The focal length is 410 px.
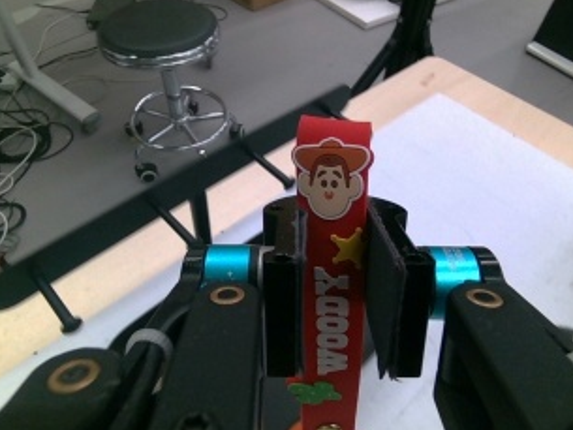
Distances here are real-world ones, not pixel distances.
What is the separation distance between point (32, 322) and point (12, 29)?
56.56 inches

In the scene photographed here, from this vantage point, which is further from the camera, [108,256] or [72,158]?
[72,158]

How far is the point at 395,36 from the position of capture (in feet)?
4.514

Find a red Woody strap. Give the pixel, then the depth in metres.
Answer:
(331, 269), 0.096 metres

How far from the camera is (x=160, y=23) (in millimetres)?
1074

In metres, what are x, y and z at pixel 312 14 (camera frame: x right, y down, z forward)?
(0.134, -1.021, 2.056)

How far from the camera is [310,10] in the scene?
2074mm

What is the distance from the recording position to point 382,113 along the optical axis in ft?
1.979

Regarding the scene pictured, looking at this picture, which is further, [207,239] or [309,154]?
[207,239]

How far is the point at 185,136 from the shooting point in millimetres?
1399

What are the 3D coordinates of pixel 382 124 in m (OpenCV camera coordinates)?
(0.139, -0.130, 0.587)

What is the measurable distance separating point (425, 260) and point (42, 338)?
396mm

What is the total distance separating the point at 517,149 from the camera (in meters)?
0.536

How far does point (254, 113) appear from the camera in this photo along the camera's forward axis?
1.563 m

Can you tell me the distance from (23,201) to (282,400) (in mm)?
1259

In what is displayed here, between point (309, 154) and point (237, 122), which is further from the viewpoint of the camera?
point (237, 122)

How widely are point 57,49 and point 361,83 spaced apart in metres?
1.357

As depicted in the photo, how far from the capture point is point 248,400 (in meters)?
0.048
